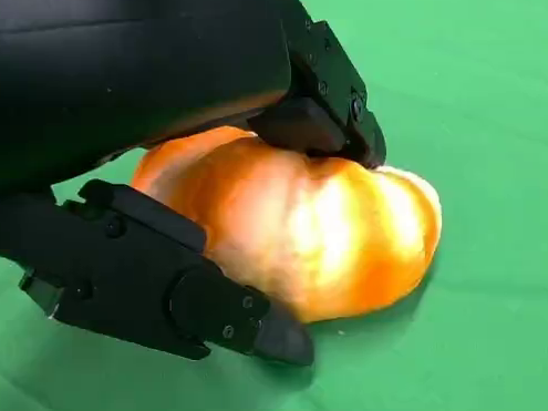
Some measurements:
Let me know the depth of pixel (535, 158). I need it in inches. 8
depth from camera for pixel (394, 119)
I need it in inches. 9
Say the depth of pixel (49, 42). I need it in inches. 2
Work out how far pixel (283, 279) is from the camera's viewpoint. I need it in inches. 5
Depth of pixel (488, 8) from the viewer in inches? 13
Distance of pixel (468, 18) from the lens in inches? 13
